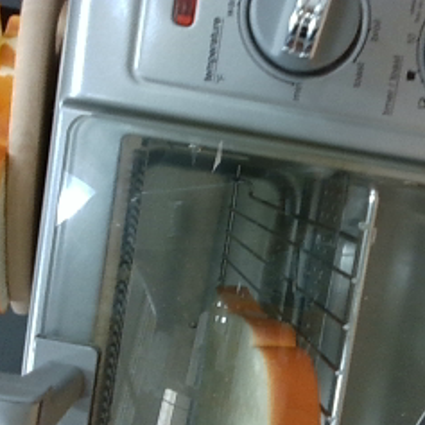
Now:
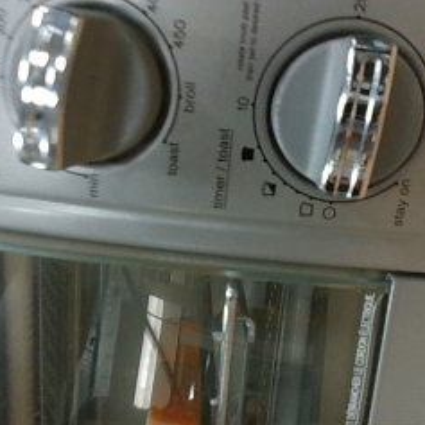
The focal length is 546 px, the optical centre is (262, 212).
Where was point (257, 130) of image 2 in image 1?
[419, 58]
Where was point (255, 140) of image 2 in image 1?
[417, 66]
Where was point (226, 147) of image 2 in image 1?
[397, 69]
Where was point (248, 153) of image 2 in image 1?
[411, 75]
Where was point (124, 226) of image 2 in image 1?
[315, 125]
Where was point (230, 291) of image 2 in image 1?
[374, 192]
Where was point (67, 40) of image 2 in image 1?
out of view
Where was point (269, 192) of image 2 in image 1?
[423, 105]
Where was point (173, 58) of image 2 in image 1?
[367, 1]
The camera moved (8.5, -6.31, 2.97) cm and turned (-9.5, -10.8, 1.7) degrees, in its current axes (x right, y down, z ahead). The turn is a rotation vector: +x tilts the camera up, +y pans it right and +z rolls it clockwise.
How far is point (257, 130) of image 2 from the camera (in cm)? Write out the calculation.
In image 1: (419, 58)
Lens distortion: small
With the camera's turn undone = (419, 58) rotated by (9.5, 10.8, -1.7) degrees = (547, -70)
Disparity in x = 547 - 257 = 290 px
Pixels from centre = 547 - 262 = 285 px
Depth = (focal length * move right - pixels from centre * move ahead) / disparity = (546 * 8.5 - 285 * 2.97) / 290 = (4641 - 846.45) / 290 = 3794.55 / 290 = 13.1 cm
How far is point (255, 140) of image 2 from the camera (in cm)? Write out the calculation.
In image 1: (417, 66)
Lens distortion: small
With the camera's turn undone = (417, 66) rotated by (9.5, 10.8, -1.7) degrees = (544, -60)
Disparity in x = 544 - 255 = 289 px
Pixels from centre = 544 - 262 = 282 px
Depth = (focal length * move right - pixels from centre * move ahead) / disparity = (546 * 8.5 - 282 * 2.97) / 289 = (4641 - 837.54) / 289 = 3803.46 / 289 = 13.2 cm
